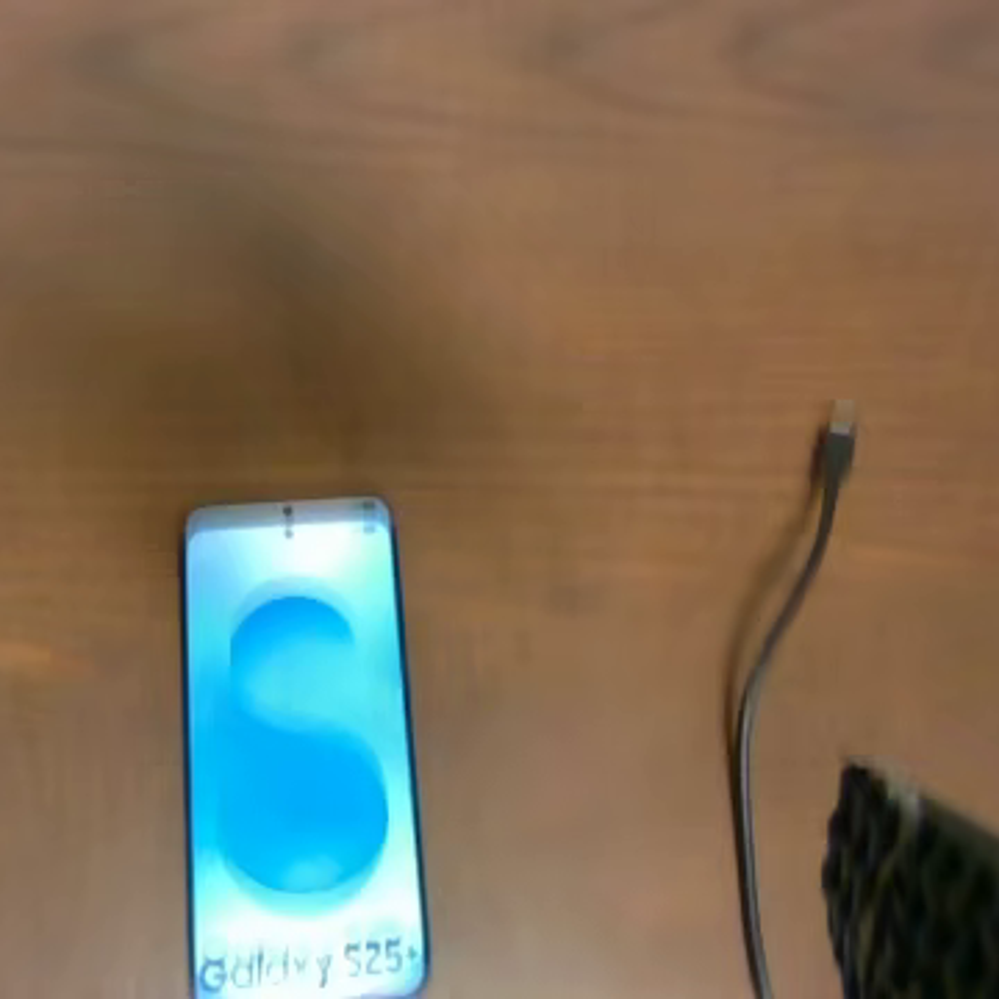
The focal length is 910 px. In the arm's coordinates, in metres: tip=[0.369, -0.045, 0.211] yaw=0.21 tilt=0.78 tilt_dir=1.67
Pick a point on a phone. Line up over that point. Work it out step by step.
Phone: pixel (309, 925)
Going straight down, the gripper lands at: (333, 802)
Error right in the image ≈ -0.006 m
Error up in the image ≈ -0.037 m
Image right, in the arm's axes = (cos(yaw), sin(yaw)) = (cos(0.21), sin(0.21)) = (0.978, 0.208)
Image up, in the arm's axes = (-sin(yaw), cos(yaw)) = (-0.208, 0.978)
Move = error right × image right + error up × image up = -0.006 × (0.978, 0.208) + (-0.037) × (-0.208, 0.978) = (0.002, -0.037) m
Target = tip + move = (0.369, -0.045) + (0.002, -0.037) = (0.371, -0.082) m
Length of the move = √(0.002² + (-0.037)²) = 0.037 m
Lined up already (within 0.02 m)? 0.037 ≥ 0.02, so no
